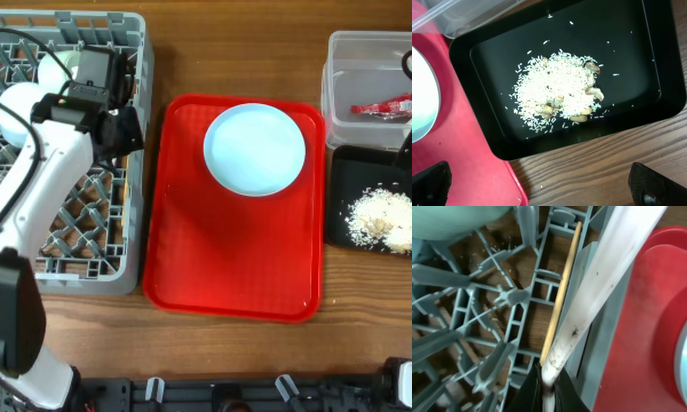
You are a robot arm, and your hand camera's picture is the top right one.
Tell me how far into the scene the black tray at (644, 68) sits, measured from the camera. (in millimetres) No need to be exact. 264 millimeters
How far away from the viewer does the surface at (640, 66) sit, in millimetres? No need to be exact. 264 millimeters
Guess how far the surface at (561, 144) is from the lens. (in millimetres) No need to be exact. 279 millimeters
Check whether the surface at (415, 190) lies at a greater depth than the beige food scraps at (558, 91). no
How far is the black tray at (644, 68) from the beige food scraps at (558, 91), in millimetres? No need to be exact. 124 millimeters
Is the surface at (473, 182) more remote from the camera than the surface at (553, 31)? yes
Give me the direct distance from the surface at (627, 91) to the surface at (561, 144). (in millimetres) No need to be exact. 123 millimeters
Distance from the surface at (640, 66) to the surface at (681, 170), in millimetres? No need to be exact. 185 millimeters
